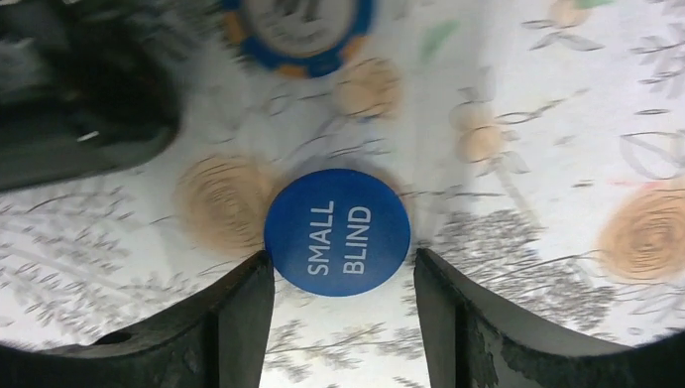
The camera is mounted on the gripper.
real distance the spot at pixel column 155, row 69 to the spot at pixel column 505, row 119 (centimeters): 9.6
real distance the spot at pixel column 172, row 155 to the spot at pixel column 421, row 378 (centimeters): 13.5
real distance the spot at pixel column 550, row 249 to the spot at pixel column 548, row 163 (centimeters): 3.5
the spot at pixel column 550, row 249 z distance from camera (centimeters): 15.1
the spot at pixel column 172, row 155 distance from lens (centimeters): 13.1
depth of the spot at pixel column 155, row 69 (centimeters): 9.9
